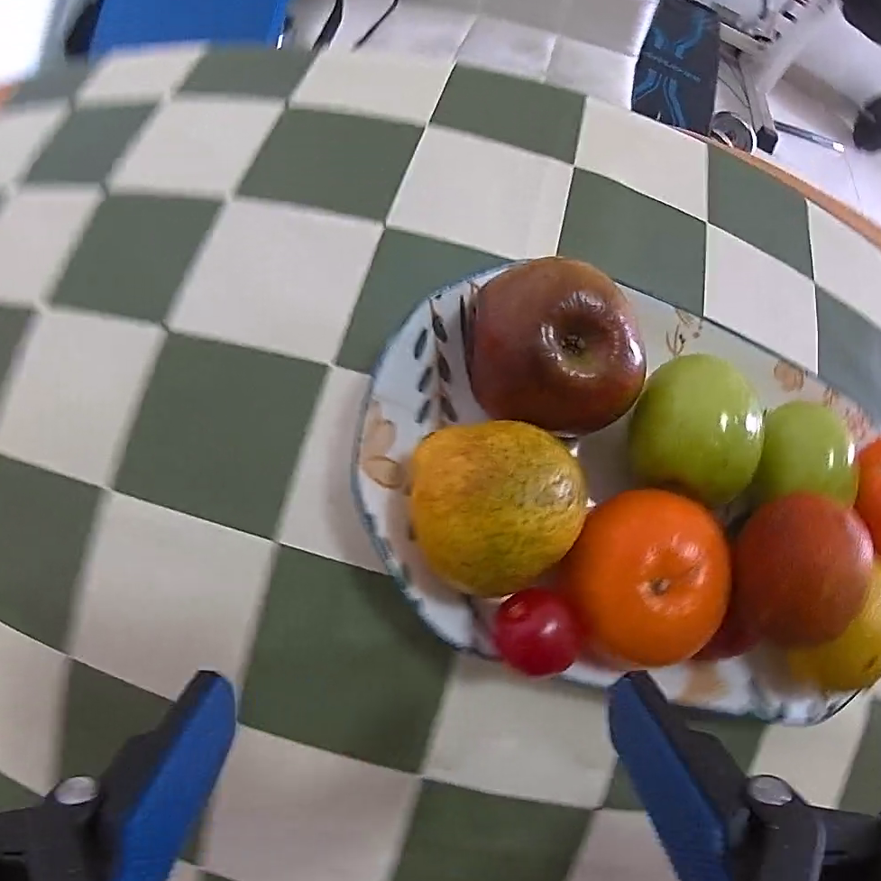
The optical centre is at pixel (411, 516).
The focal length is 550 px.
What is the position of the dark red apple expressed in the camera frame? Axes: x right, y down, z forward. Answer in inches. (1.8, -2.2, 6.5)
